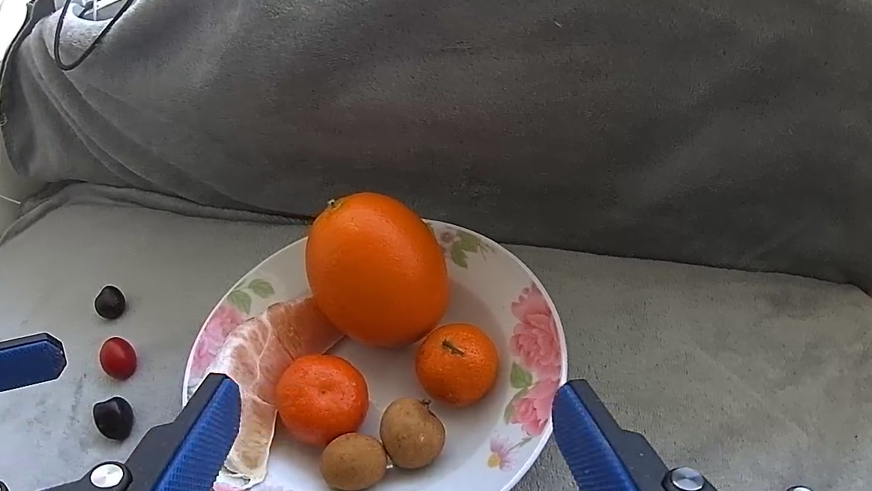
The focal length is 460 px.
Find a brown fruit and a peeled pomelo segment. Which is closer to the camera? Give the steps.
Brown fruit: pixel (412, 430), depth ≈ 17.6 cm
Peeled pomelo segment: pixel (291, 329), depth ≈ 22.2 cm
Depths: 17.6 < 22.2
Closer to the camera: brown fruit
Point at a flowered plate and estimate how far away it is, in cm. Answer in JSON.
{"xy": [495, 437], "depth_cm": 17.6}
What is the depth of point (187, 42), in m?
0.230
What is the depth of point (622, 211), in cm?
23.6
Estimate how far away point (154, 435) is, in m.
0.083
